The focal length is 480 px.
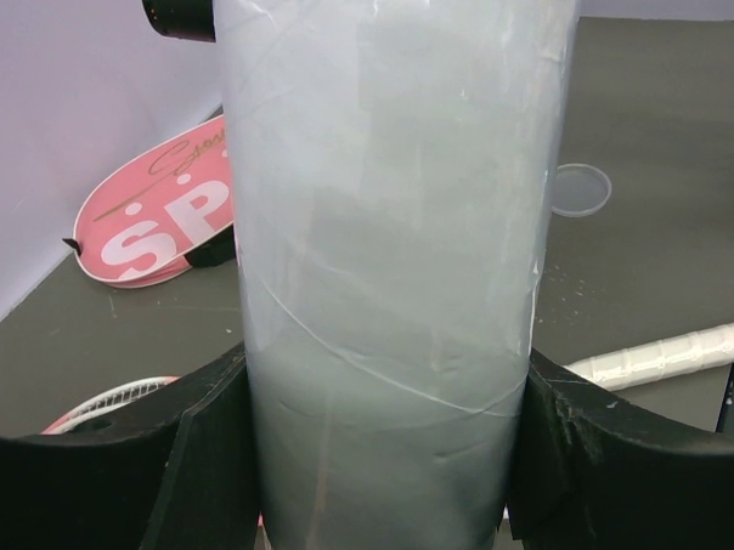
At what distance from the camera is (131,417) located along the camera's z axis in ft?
0.263

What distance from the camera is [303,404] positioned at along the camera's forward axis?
8.5cm

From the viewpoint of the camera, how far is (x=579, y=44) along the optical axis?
0.593m

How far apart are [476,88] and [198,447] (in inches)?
2.89

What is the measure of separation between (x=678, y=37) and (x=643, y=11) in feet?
0.264

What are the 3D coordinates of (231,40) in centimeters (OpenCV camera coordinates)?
(-2.1, -3.6, 7.3)

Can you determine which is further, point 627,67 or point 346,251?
point 627,67

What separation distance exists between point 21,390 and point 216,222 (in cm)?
26.8

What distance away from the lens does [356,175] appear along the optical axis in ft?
0.228

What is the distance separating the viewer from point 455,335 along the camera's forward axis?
0.077 m

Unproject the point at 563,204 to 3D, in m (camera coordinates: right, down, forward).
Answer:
(0.190, -0.068, 0.453)

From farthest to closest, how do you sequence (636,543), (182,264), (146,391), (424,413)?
(182,264)
(146,391)
(424,413)
(636,543)

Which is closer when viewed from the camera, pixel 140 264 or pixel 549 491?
pixel 549 491

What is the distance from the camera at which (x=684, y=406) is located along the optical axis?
0.323 metres

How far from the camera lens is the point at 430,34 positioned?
63 mm

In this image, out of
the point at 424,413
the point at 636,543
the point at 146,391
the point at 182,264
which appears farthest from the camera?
the point at 182,264

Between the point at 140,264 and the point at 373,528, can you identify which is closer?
the point at 373,528

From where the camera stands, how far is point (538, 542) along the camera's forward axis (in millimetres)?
95

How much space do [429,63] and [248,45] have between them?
27 mm

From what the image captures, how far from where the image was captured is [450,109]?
66 mm

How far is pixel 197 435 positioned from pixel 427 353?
0.136 feet

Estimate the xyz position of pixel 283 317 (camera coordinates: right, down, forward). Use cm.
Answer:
(-1.4, 0.7, 8.1)
